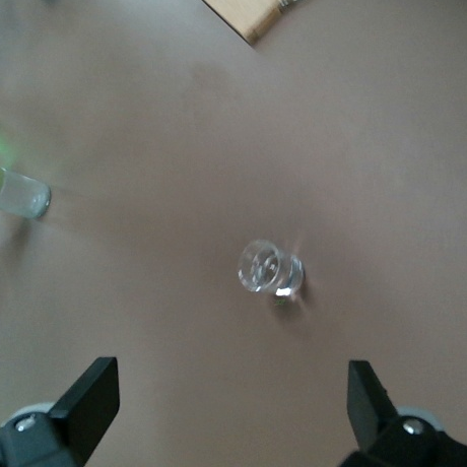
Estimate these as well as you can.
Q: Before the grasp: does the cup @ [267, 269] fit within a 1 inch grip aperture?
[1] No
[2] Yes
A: 1
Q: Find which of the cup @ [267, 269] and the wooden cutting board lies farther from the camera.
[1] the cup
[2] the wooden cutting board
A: 2
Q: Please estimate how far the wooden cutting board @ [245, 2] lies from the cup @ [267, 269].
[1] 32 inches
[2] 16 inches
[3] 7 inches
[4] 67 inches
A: 2
